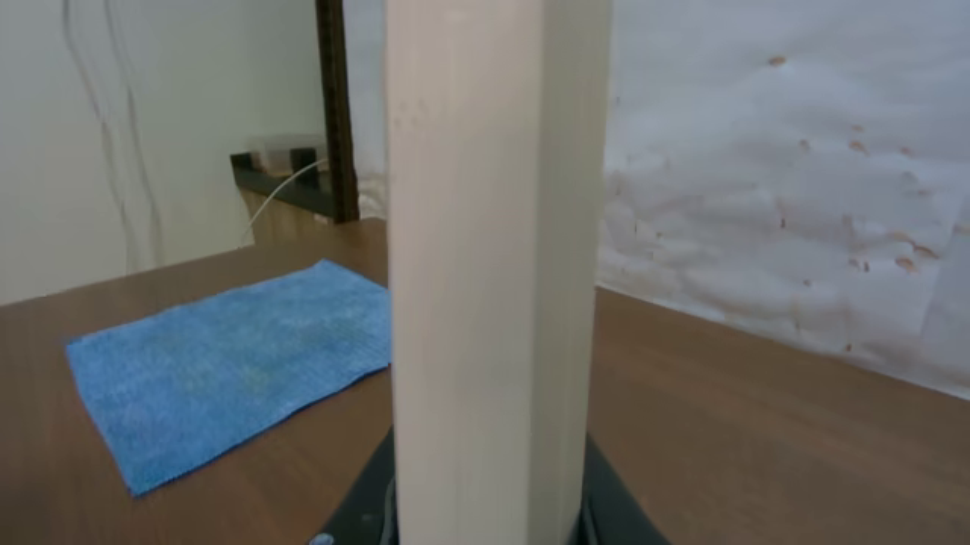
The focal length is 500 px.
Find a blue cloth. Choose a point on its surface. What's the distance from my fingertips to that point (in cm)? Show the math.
Where the fingertips would meet: at (484, 426), depth ≈ 9.9 cm
Blue cloth: at (193, 376), depth ≈ 44.5 cm
Forward = object depth - fingertip depth = 44.5 - 9.9 = 34.6 cm
Right of the fingertips ≈ -26.1 cm
Down from the fingertips ≈ 6.2 cm
Distance = √(forward² + right² + down²) = √(34.6² + (-26.1)² + 6.2²) = 43.8 cm
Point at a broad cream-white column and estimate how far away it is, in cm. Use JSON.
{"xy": [496, 61], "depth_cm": 4.9}
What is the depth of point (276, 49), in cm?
153.5
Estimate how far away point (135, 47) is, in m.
1.305
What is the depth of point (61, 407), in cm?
41.2
